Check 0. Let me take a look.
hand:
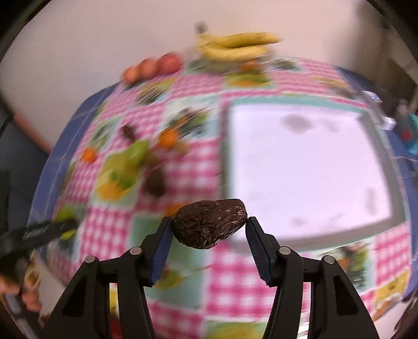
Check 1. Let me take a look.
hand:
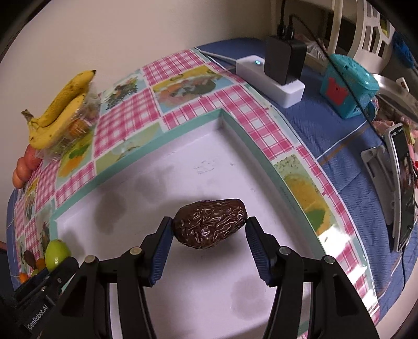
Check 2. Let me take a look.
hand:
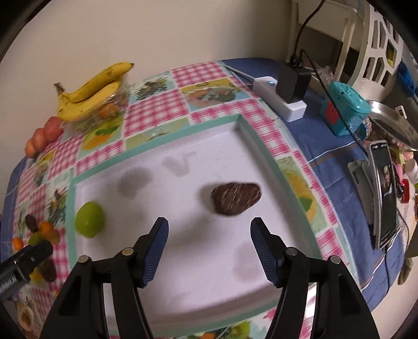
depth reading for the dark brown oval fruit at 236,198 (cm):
15.7
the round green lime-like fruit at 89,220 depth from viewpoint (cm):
15.6
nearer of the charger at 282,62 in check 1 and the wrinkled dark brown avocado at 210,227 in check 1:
wrinkled dark brown avocado
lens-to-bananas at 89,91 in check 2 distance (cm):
24.8
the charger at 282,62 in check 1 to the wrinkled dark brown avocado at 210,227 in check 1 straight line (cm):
20.1
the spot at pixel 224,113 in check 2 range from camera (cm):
24.8
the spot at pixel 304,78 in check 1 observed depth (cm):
21.5
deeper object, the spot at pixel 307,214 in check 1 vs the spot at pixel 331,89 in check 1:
spot at pixel 331,89 in check 1
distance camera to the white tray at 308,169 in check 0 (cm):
19.3
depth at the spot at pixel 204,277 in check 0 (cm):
16.4
